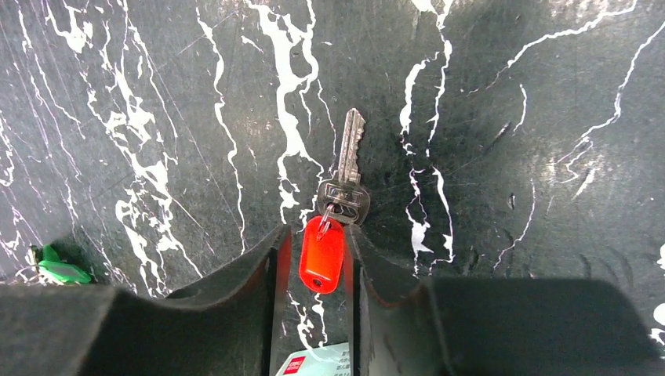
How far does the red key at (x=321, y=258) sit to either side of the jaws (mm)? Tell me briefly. 2 millimetres right to line up with the red key at (x=321, y=258).
